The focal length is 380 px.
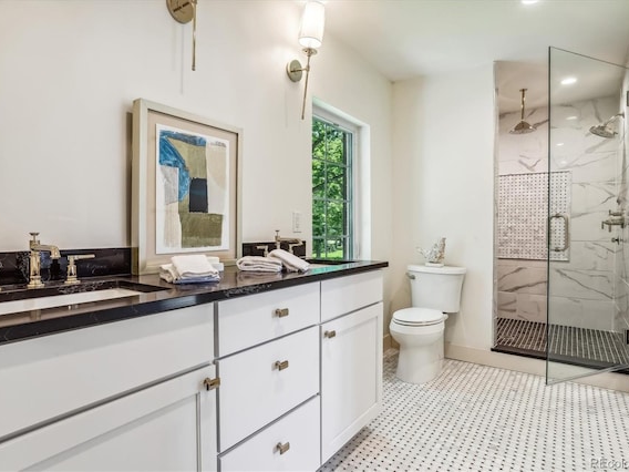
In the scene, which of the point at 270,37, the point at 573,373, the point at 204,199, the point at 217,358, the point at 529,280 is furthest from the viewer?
the point at 529,280

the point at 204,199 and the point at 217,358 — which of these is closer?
the point at 217,358

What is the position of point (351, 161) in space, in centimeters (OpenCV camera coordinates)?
(30, -61, 309)

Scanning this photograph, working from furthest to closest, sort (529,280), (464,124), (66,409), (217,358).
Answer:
(529,280) > (464,124) > (217,358) > (66,409)

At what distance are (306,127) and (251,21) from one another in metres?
0.65

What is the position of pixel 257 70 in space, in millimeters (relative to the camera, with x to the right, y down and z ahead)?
(-299, -865, 1968)

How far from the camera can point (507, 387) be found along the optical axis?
2.60 meters

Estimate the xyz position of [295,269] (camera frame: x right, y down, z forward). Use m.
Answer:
(-0.08, 0.14, 1.62)

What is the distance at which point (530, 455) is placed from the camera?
1777 millimetres

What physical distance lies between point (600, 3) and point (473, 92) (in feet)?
3.15

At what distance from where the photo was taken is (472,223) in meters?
3.09

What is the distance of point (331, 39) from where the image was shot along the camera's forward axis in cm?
256

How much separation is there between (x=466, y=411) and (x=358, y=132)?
2127mm

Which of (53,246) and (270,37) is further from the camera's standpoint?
(270,37)

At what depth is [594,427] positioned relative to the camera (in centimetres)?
205

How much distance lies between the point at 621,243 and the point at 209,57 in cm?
284

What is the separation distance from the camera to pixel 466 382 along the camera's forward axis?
2670mm

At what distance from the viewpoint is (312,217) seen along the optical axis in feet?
8.58

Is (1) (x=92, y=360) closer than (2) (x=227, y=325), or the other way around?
(1) (x=92, y=360)

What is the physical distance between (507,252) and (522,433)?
259cm

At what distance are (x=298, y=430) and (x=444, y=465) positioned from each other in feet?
2.50

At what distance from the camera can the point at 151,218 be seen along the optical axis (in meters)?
1.45

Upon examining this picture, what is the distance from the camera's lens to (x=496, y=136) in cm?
302
